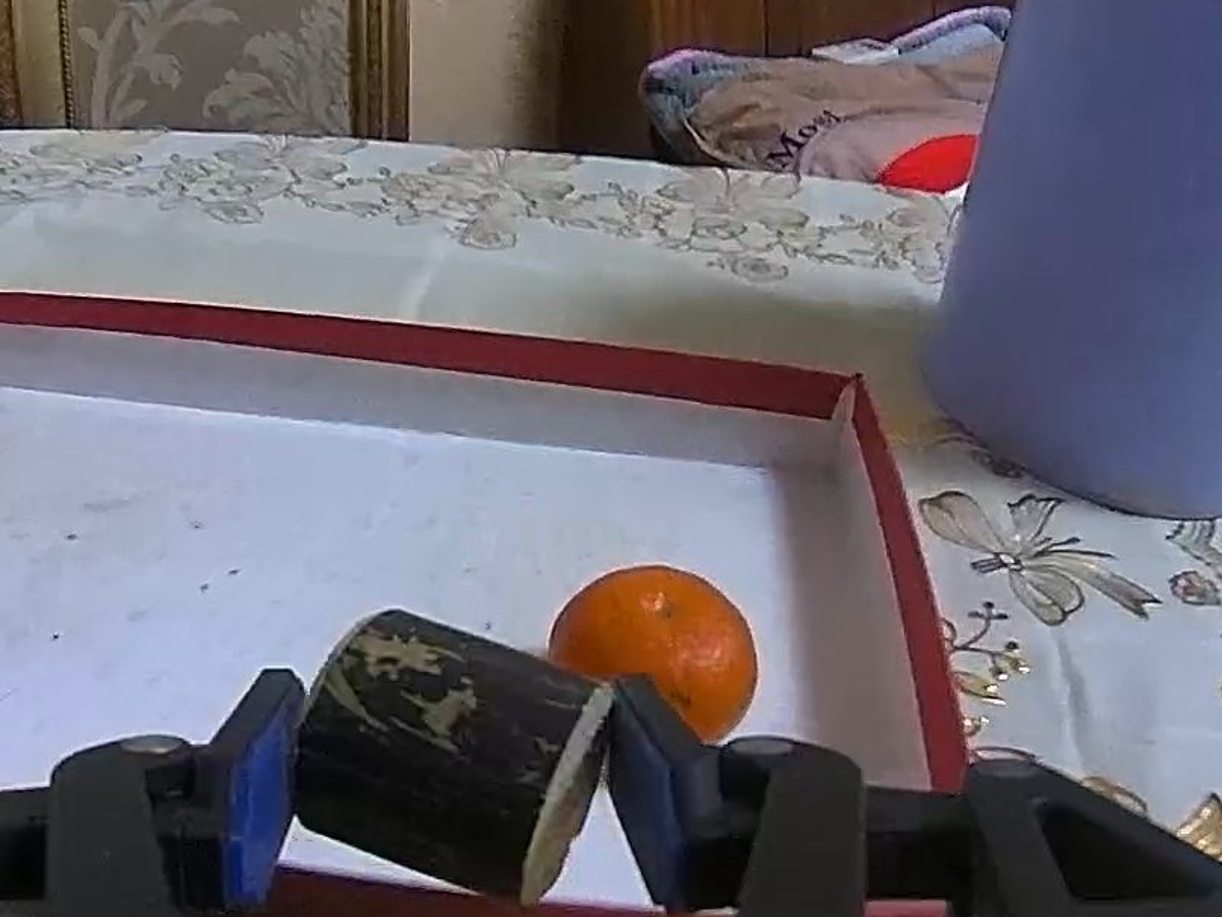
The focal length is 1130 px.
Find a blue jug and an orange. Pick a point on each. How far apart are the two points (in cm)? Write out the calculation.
Blue jug: at (1153, 270), depth ≈ 30.3 cm
Orange: at (666, 625), depth ≈ 22.9 cm
Difference in the image plane ≈ 19.7 cm
Depth difference = 30.3 - 22.9 = 7.4 cm
Total distance = √(difference in the image plane² + depth difference²) = √(19.7² + 7.4²) = 21.0 cm
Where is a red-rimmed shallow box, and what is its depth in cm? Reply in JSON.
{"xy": [162, 495], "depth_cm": 32.0}
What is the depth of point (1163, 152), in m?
0.290
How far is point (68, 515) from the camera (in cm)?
31.2
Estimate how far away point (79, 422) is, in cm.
35.4
